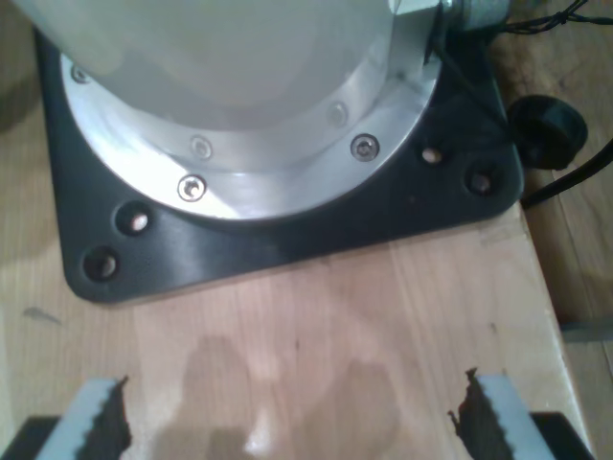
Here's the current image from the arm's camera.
Estimate how far from the lens the arm base plate at <288, 240> is. In mm, please. Format: JSON
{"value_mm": 185}
Estimate how far from the lens the point at <347, 180> is. In mm, please. Format: JSON
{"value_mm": 176}
Estimate how far from the lens the wooden desk at <316, 316> is. In mm, please. Format: JSON
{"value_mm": 184}
Estimate how far from the lens the point at <220, 189> is. In mm, please. Format: JSON
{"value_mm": 178}
Estimate how far from the lens the point at <165, 327> is. In mm, please. Format: JSON
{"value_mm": 186}
Estimate how far from the lens the point at <272, 336> is. In mm, please. Format: JSON
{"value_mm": 183}
The point at <562, 249> or the point at <147, 195>: which one is nearer the camera? Format: JSON
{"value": "point at <147, 195>"}
